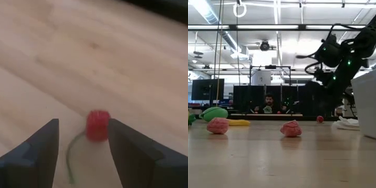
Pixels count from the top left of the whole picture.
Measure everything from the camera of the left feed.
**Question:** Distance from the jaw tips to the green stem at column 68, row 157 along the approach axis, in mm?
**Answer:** About 13 mm, forward only.

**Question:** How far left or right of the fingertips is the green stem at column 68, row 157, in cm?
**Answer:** Maybe 1.1 cm left.

